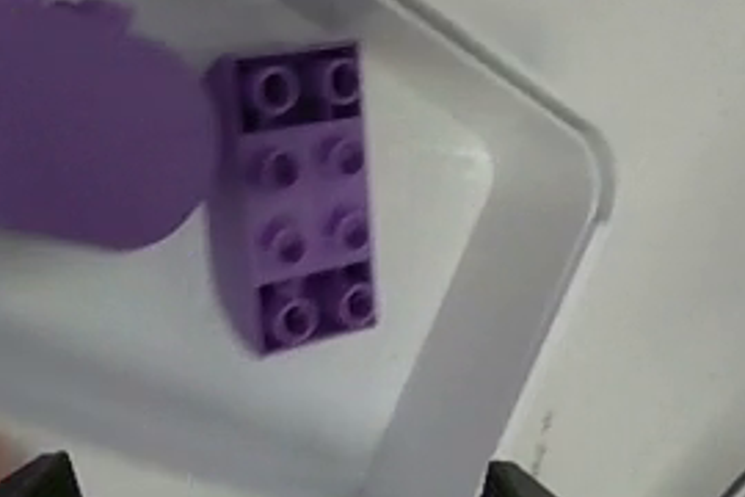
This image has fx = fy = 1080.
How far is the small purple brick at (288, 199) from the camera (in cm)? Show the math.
Physical size ≈ 6.0 cm
Edges: (278, 53), (298, 345)
Size in pixels = √((298 - 278)² + (345 - 53)²) = 293 px
Depth = focal length × physical size / size in pixels = 1080 × 6.0 / 293 = 22.1 cm
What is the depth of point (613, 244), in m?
0.31
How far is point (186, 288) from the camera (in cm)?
23.2
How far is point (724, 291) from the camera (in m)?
0.34
